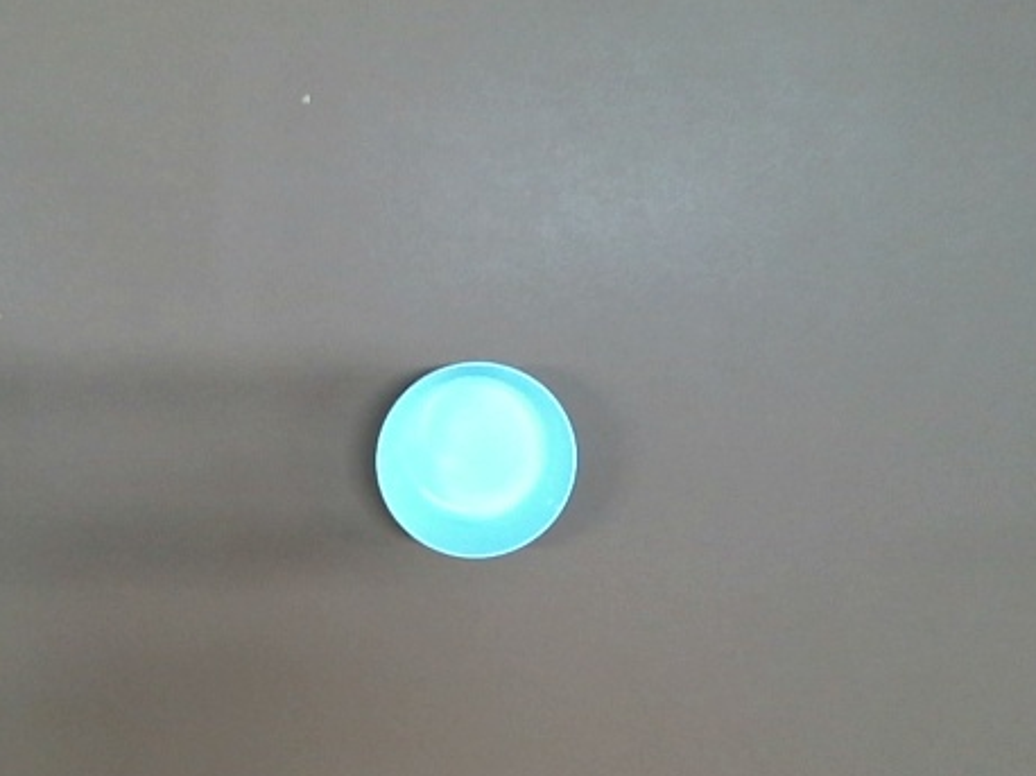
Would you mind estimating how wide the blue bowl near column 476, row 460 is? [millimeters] 127 millimeters
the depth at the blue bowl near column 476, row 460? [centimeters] 56.6 centimeters
